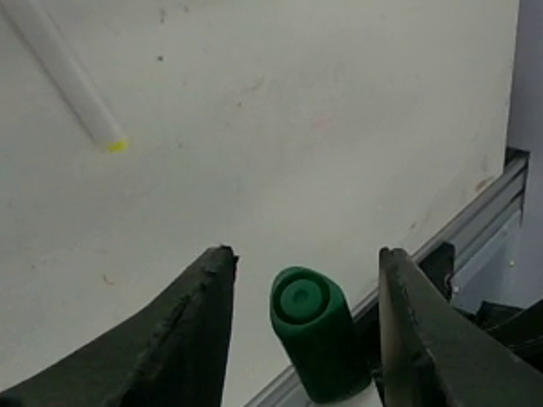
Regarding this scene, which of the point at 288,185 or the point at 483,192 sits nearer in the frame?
the point at 288,185

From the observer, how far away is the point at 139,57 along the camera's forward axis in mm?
333

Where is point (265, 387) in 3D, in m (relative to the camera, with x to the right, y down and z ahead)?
(-0.003, 0.125, 0.504)

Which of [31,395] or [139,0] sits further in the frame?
[139,0]

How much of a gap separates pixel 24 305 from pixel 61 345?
0.109 feet

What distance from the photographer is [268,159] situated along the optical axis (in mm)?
432

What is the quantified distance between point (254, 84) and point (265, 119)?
0.082 feet

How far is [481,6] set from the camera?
0.607 m

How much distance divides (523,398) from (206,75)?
0.316 meters

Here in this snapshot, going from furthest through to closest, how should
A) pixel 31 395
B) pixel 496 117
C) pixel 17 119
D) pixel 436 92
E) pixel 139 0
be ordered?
pixel 496 117, pixel 436 92, pixel 139 0, pixel 17 119, pixel 31 395

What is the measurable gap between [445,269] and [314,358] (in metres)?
0.569

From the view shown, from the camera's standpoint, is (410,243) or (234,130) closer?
(234,130)

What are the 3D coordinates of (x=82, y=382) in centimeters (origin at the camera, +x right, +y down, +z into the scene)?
(-2.0, 1.9, 8.2)

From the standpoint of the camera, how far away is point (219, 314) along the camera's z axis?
0.117 m

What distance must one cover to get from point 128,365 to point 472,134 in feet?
2.062

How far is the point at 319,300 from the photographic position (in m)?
0.118

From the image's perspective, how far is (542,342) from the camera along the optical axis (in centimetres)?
15.2

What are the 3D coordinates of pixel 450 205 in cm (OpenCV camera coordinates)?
(17.3, 0.2, 67.3)

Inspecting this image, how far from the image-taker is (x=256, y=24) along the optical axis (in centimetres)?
38.8

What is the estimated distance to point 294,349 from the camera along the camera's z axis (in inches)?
4.76

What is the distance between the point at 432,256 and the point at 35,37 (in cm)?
45.2

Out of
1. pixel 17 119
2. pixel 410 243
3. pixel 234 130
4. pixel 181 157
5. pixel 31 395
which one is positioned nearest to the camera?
pixel 31 395

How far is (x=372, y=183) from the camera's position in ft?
1.775
